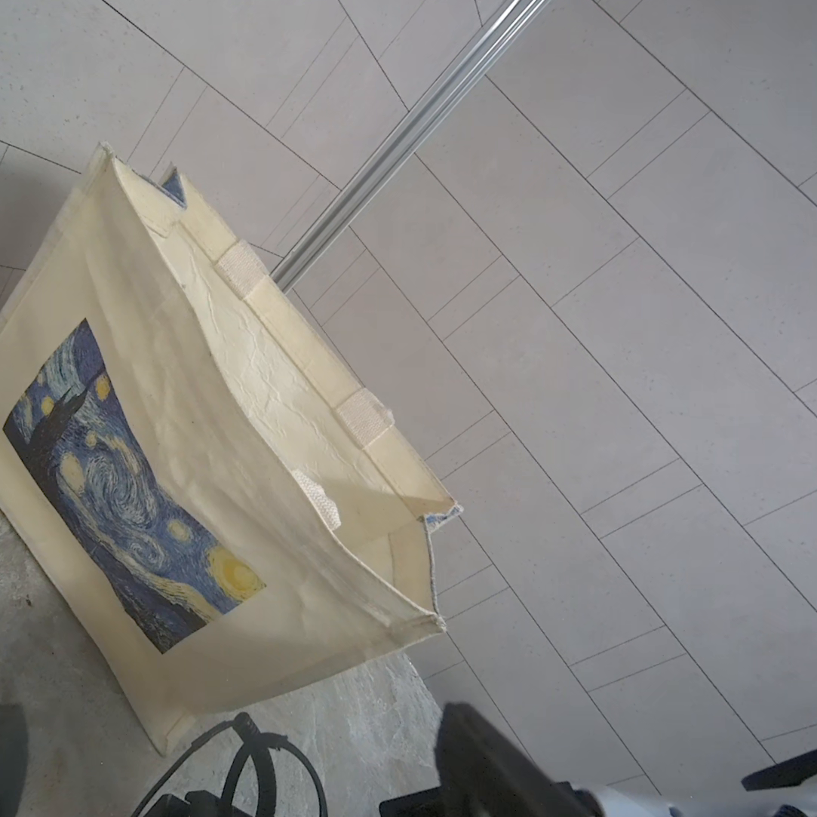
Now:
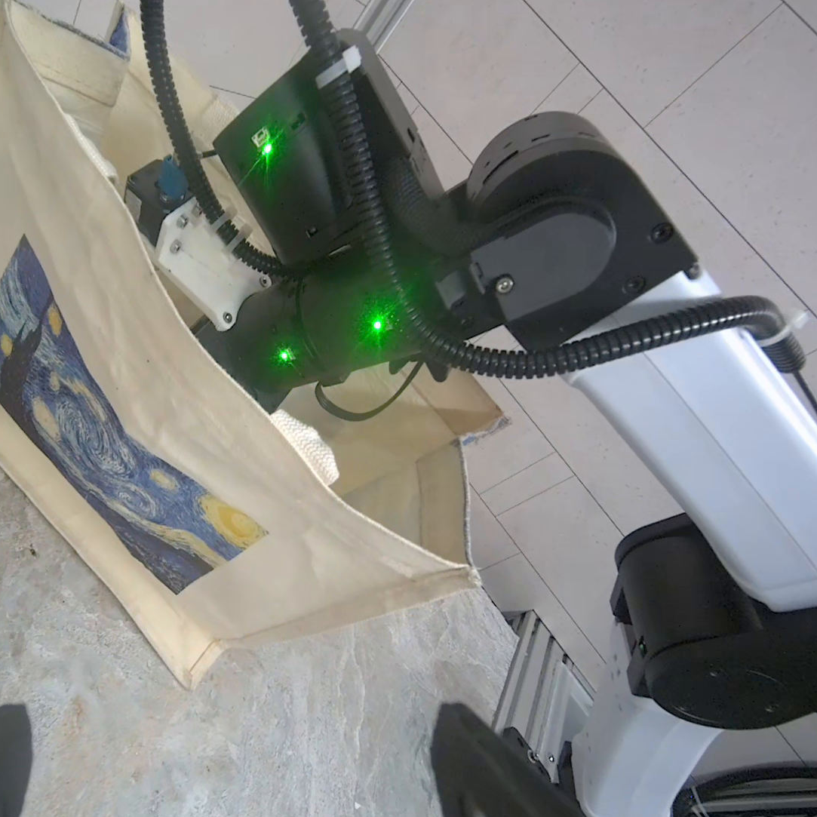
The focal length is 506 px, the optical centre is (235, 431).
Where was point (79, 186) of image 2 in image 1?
[155, 288]
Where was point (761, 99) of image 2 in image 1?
[629, 296]
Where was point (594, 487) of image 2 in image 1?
[526, 598]
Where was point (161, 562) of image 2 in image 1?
[154, 618]
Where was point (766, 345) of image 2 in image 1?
moved
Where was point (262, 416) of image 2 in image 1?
[285, 471]
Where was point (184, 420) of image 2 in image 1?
[213, 472]
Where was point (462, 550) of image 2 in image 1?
[431, 602]
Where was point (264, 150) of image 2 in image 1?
moved
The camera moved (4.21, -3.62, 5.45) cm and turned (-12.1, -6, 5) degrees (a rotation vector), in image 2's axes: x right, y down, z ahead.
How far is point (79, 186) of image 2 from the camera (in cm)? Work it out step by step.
In image 1: (155, 288)
Lens distortion: small, but non-square pixels can throw off triangulation
Depth by eye ≈ 23.6 cm
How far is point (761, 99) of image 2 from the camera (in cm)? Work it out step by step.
In image 1: (629, 296)
Lens distortion: small, but non-square pixels can throw off triangulation
Depth by eye ≈ 47.0 cm
